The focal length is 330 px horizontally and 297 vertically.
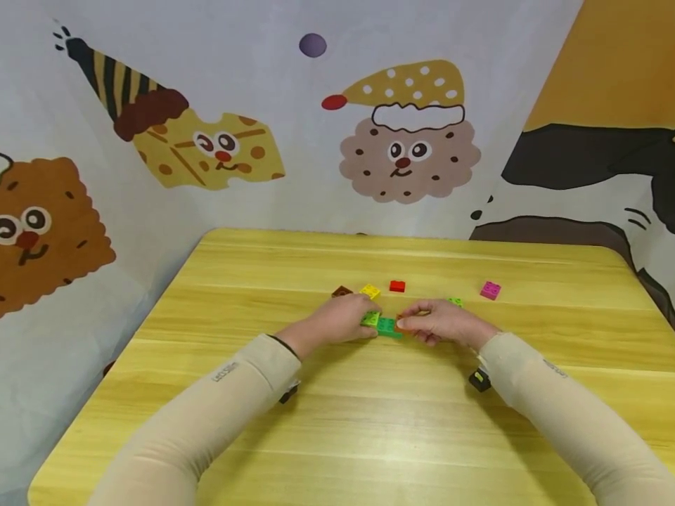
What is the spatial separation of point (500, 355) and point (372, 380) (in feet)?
0.712

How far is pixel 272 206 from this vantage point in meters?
0.770

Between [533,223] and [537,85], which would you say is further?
[533,223]

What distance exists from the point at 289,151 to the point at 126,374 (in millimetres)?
498

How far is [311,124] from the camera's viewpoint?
0.578m

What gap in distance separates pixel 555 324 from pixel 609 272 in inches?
9.88

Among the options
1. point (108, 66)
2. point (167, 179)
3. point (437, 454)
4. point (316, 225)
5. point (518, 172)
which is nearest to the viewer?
point (437, 454)

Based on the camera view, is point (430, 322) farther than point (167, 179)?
No

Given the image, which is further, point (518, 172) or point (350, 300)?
point (518, 172)

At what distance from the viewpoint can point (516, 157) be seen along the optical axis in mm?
592

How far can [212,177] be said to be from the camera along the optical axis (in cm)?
71.4

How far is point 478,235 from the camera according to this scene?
78.7 centimetres

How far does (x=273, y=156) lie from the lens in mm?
643

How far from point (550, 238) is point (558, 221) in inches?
2.27

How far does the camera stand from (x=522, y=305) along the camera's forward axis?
64.1 cm

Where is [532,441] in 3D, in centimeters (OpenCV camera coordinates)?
(28.5, 30.7, 45.2)

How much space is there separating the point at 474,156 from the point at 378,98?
8.48 inches

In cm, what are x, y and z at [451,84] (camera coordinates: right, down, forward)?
(17.7, -29.0, 49.4)

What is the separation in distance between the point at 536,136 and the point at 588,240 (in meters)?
0.369

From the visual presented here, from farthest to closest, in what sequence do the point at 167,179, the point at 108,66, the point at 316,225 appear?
the point at 316,225, the point at 167,179, the point at 108,66

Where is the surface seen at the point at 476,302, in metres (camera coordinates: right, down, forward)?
(0.282, 0.112, 0.640)

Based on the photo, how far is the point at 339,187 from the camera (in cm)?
68.8

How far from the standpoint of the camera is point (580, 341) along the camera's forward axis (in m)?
0.562
